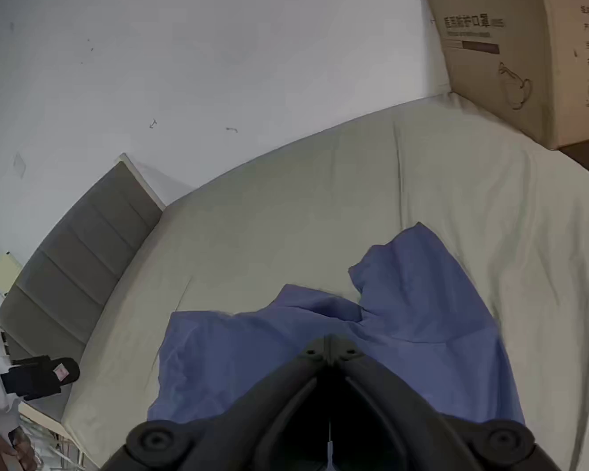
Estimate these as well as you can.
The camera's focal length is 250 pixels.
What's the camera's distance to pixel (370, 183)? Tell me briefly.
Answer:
Approximately 533mm.
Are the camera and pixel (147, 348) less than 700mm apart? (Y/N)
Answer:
Y
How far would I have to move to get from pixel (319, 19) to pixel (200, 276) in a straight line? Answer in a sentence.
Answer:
They're about 932mm apart.
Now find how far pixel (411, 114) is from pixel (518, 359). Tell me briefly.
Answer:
About 796mm apart.
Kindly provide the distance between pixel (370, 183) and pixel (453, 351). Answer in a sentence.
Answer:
It's about 403mm.
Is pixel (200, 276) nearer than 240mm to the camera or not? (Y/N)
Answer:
N
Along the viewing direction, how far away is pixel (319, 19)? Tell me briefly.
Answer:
684mm.
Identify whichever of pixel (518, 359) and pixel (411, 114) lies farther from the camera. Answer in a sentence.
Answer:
The more distant is pixel (411, 114).
